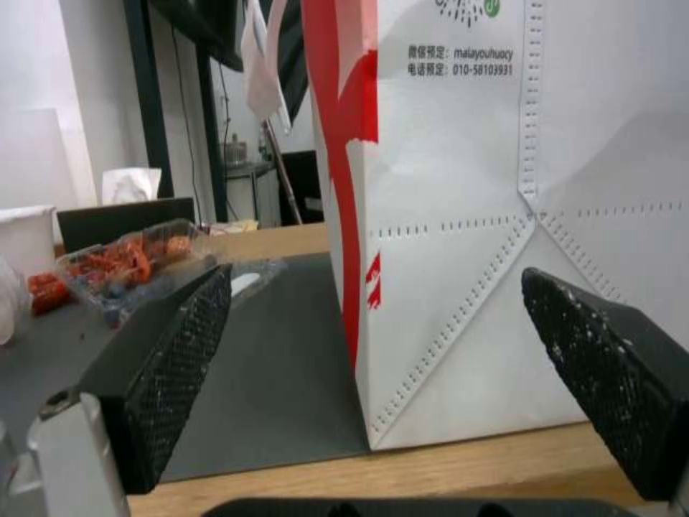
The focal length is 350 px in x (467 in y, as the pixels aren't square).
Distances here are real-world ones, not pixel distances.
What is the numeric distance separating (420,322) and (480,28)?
0.11 m

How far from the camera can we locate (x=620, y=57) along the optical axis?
0.17 meters

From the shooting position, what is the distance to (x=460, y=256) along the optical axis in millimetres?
174

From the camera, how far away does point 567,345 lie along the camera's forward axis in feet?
0.33

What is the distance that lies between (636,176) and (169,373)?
0.22 meters

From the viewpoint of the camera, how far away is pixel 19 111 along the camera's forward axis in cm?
68.6

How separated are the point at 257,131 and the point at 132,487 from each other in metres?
2.69

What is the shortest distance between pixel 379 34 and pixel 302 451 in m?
0.17

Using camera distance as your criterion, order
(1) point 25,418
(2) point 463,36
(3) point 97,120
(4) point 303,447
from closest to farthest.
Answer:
(2) point 463,36 < (4) point 303,447 < (1) point 25,418 < (3) point 97,120

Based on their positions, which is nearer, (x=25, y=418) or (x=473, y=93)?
(x=473, y=93)

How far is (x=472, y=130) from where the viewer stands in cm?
16.6

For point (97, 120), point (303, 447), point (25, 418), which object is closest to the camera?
point (303, 447)

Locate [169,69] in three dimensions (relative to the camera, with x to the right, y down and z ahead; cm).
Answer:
(-54.4, -43.6, 106.5)

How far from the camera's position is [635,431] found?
77 mm

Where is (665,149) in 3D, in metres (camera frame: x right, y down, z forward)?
(0.162, -0.040, 0.172)

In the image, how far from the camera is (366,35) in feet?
0.50

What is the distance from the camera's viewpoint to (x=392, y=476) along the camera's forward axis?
0.580ft

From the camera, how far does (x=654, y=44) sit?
0.17m

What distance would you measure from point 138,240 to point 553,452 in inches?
23.18

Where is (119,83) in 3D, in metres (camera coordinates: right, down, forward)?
(-0.583, -0.336, 0.887)

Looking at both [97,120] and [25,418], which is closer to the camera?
[25,418]

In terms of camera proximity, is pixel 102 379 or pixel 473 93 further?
pixel 473 93

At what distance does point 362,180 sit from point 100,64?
3.075 ft
